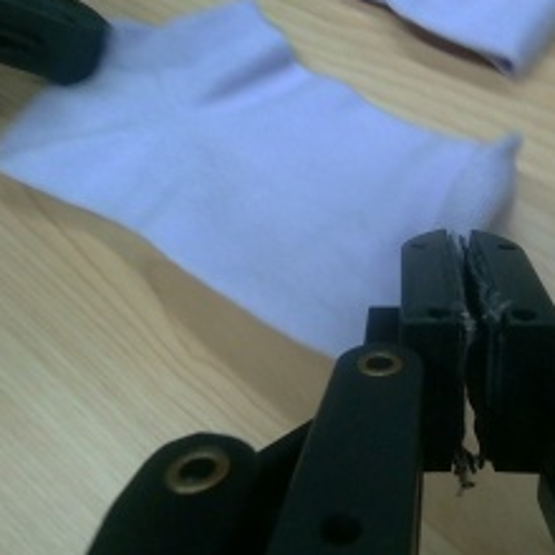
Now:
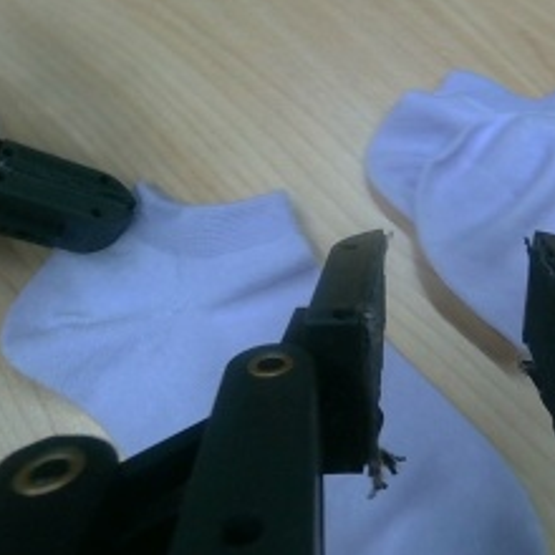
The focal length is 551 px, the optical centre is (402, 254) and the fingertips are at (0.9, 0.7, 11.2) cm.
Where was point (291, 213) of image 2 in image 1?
[261, 14]
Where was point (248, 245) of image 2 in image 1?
[224, 43]
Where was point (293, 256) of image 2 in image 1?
[270, 43]
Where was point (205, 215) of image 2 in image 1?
[176, 28]
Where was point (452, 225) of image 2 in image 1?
out of view
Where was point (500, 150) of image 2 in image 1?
out of view
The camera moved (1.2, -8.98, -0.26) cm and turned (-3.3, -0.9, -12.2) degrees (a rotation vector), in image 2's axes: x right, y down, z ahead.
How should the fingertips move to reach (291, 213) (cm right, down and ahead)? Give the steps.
In image 1: (261, 14)
Lens distortion: small
With the camera's turn undone = (261, 14) rotated by (3.3, 0.9, 12.2) degrees = (325, -48)
Disparity in y = -48 - 213 = -261 px
Pixels from centre = -48 - 254 = -302 px
Depth = (focal length · move down - pixels from centre · move ahead) / disparity = (551 · (-8.98) - (-302) · (-0.26)) / (-261) = (-4947.98 - 78.52) / (-261) = -5026.5 / (-261) = 19.3 cm
Right of the camera = (x - centre x) · depth / focal length = (291 - 402) · 19.3 / 551 = -3.9 cm
Down from the camera = (y - centre y) · depth / focal length = (213 - 254) · 19.3 / 551 = -1.4 cm
Offset = (right, down, depth) - fingertips = (-3.9, -1.4, 19.3) - (0.9, 0.7, 11.2) = (-4.8, -2.1, 8.1) cm
Is that point where the fingertips would close? no
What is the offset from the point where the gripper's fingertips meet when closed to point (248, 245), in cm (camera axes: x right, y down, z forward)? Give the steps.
In image 1: (224, 43)
Lens distortion: small
With the camera's turn undone = (224, 43) rotated by (3.3, 0.9, 12.2) degrees = (282, -26)
Disparity in y = -26 - 245 = -271 px
Pixels from centre = -26 - 254 = -280 px
Depth = (focal length · move down - pixels from centre · move ahead) / disparity = (551 · (-8.98) - (-280) · (-0.26)) / (-271) = (-4947.98 - 72.8) / (-271) = -5020.78 / (-271) = 18.5 cm
Right of the camera = (x - centre x) · depth / focal length = (248 - 402) · 18.5 / 551 = -5.2 cm
Down from the camera = (y - centre y) · depth / focal length = (245 - 254) · 18.5 / 551 = -0.3 cm
Offset = (right, down, depth) - fingertips = (-5.2, -0.3, 18.5) - (0.9, 0.7, 11.2) = (-6.1, -1.0, 7.3) cm
Is that point where the fingertips would close? no
